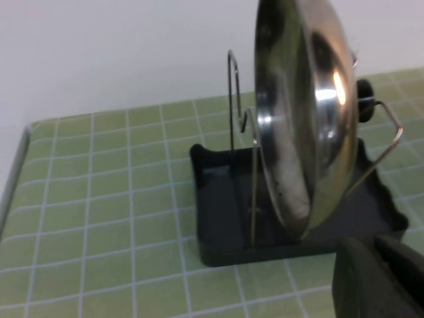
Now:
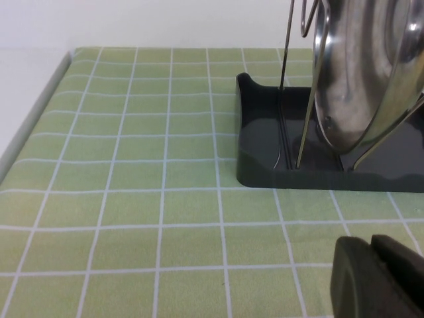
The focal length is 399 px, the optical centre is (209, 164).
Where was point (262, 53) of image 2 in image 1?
[212, 104]
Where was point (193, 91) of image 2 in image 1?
[151, 159]
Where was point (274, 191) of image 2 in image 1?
[235, 267]
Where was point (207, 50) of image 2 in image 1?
[160, 106]
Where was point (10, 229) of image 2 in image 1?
out of view
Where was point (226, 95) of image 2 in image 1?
[183, 159]
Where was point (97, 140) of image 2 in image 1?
[66, 235]
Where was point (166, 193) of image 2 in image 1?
[137, 287]
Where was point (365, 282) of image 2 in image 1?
on the gripper
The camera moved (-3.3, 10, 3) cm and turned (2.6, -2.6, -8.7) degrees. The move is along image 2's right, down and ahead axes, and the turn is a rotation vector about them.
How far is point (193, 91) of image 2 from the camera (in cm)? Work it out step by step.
Same point in image 1: (151, 159)
Lens distortion: small
Corrected for the turn = (151, 159) rotated by (-2.6, 2.6, 8.7) degrees = (169, 170)
Parallax in y = 170 - 91 = 79 px
Pixels from centre = 170 - 164 = 6 px
Depth = (focal length · move down - pixels from centre · move ahead) / parallax = (399 · 10 - 6 · 3) / 79 = (3990 - 18) / 79 = 3972 / 79 = 50.3 cm
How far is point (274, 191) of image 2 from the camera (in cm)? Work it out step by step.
Same point in image 1: (235, 267)
Lens distortion: small
Corrected for the turn = (235, 267) rotated by (-2.6, 2.6, 8.7) degrees = (236, 291)
Parallax in y = 291 - 191 = 100 px
Pixels from centre = 291 - 164 = 127 px
Depth = (focal length · move down - pixels from centre · move ahead) / parallax = (399 · 10 - 127 · 3) / 100 = (3990 - 381) / 100 = 3609 / 100 = 36.1 cm
